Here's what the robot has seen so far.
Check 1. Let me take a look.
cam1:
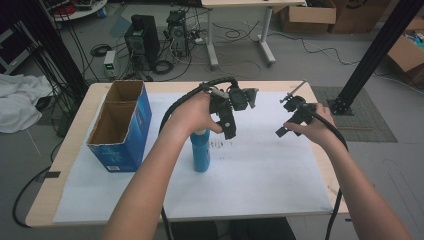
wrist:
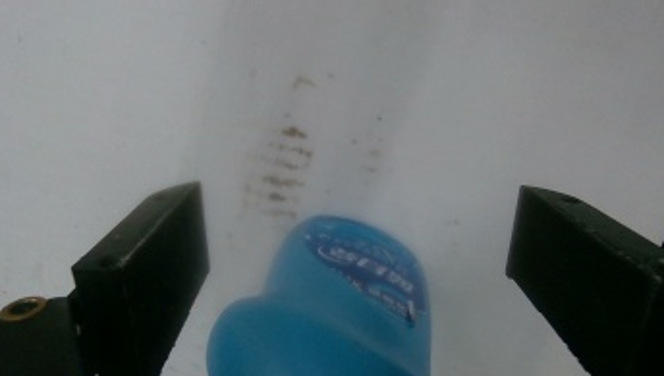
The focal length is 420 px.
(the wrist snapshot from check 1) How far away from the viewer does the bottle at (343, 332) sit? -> 13.1 cm
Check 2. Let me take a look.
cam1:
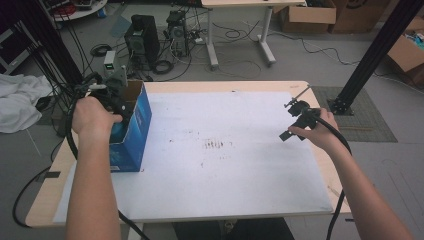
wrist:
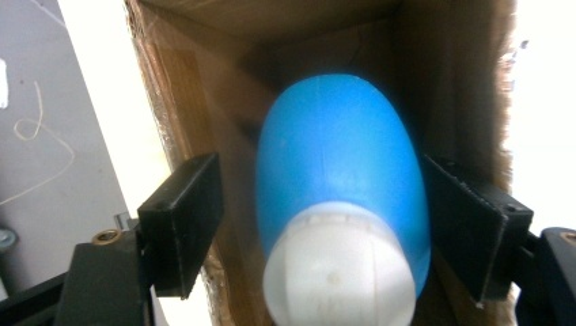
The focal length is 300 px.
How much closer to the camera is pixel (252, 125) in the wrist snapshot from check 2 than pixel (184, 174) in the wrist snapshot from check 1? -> 12.9 cm
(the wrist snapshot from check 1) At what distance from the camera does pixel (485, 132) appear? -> 26.3 cm
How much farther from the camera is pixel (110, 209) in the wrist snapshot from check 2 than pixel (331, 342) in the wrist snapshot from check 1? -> 104.5 cm
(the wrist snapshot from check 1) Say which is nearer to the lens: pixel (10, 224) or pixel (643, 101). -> pixel (643, 101)
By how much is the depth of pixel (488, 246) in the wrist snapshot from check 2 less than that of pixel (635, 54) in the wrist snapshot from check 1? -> 17.8 cm
